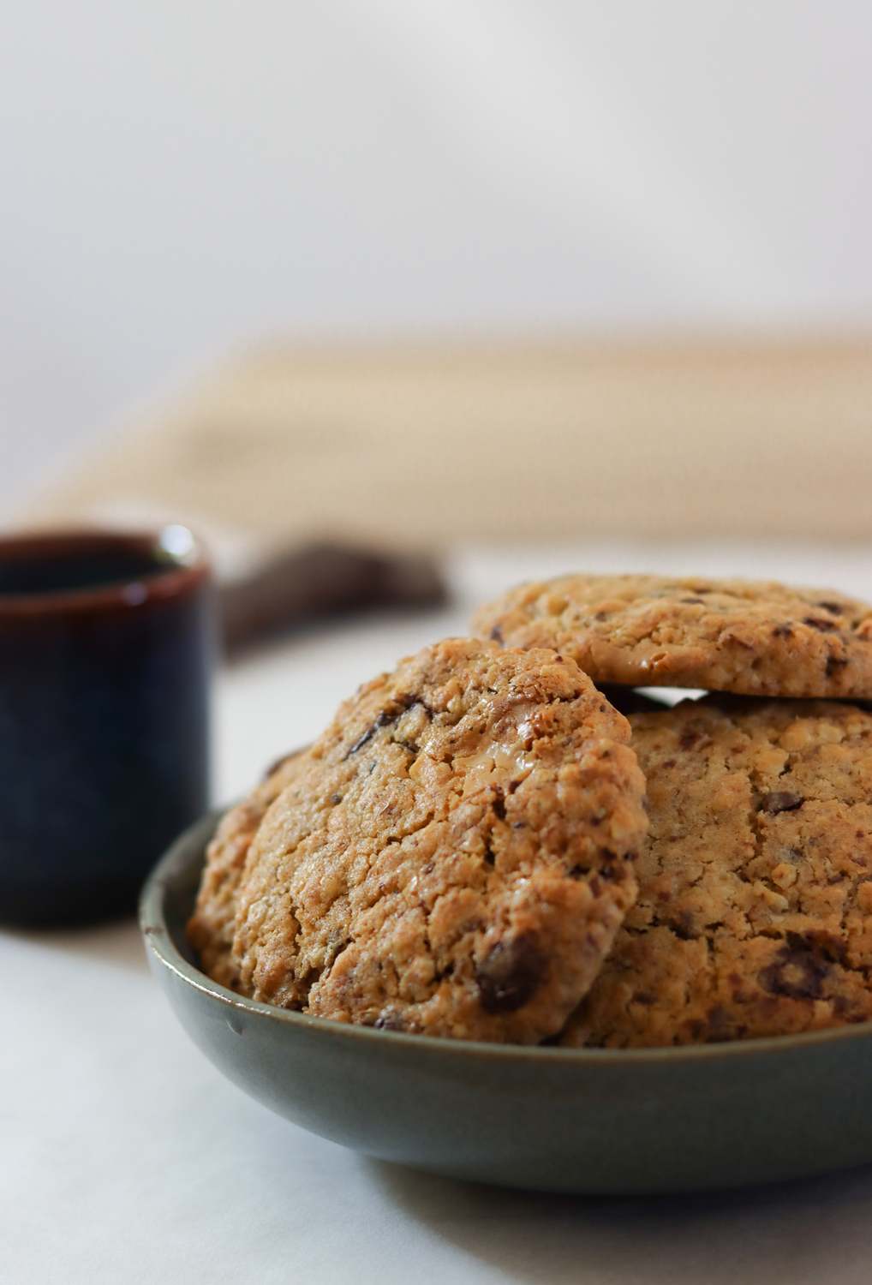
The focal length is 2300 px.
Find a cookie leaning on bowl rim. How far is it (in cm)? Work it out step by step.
Location: (448, 851)
Edges: (267, 1001), (610, 708)
Span in the image = √((610 - 267)² + (1001 - 708)²) = 451 px
Actual span ≈ 7.8 cm
Distance = focal length · actual span / span in the image = 2300 · 7.8 / 451 = 39.8 cm
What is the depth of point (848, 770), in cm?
41.1
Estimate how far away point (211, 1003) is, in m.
0.405
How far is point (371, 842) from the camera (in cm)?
41.1
